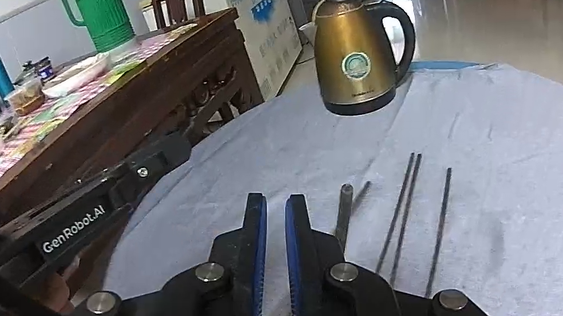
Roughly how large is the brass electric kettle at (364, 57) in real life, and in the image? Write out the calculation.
Real span ≈ 20.7 cm
Opposite edges: (364, 3), (364, 113)
Apparent span = 113 - 3 = 110 px
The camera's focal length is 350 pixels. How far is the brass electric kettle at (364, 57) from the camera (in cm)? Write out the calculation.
Distance from the camera = focal length · real span / apparent span = 350 · 20.7 / 110 = 65.9 cm
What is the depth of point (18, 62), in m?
1.264
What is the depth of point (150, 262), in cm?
46.9
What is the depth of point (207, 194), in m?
0.587
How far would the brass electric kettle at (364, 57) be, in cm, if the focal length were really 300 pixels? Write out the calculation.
Distance from the camera = focal length · real span / apparent span = 300 · 20.7 / 110 = 56.5 cm
